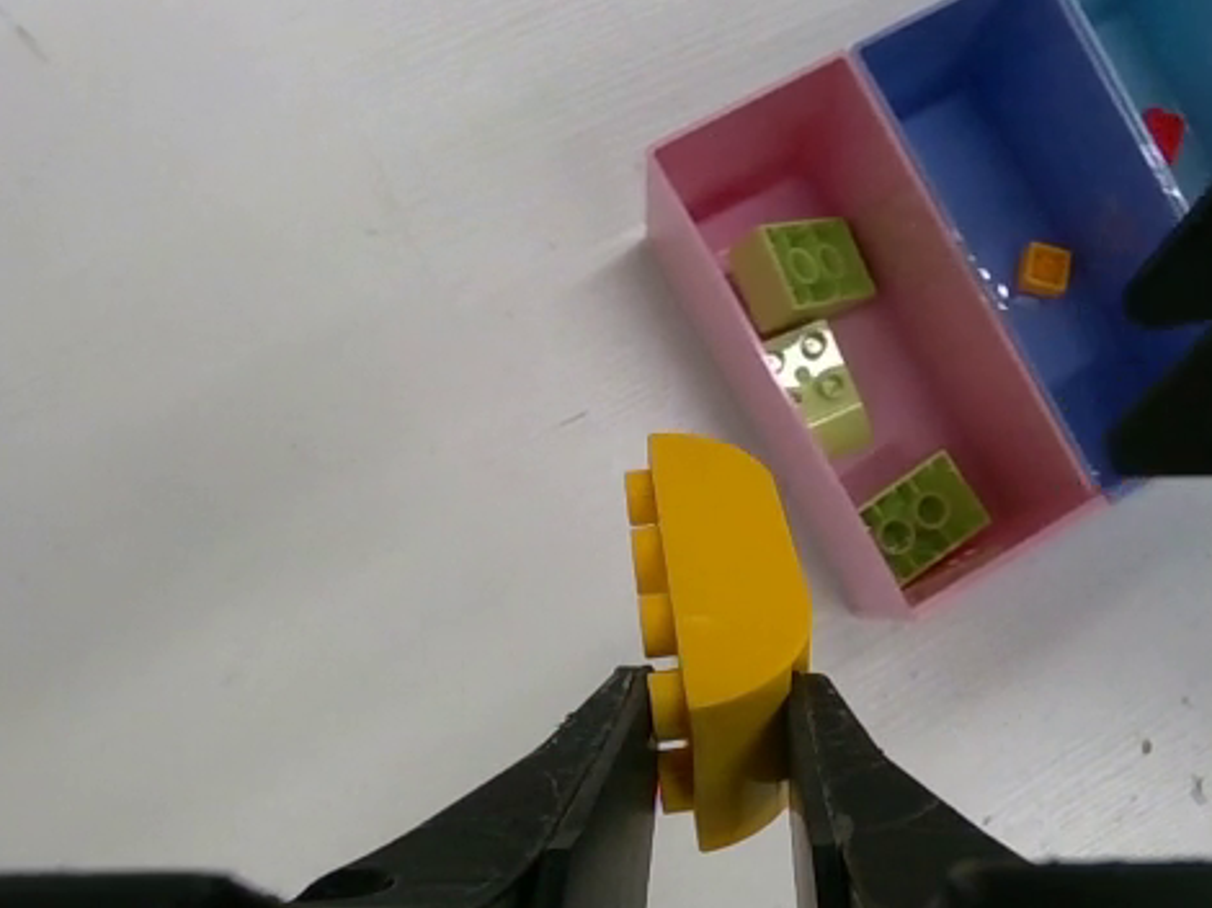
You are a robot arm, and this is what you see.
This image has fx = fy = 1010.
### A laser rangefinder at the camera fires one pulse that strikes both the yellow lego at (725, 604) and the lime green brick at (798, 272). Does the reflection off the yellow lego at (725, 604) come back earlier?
yes

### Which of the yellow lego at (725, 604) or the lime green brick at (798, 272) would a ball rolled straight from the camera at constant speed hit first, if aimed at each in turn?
the yellow lego

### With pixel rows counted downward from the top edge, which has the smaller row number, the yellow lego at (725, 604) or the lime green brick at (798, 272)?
the lime green brick

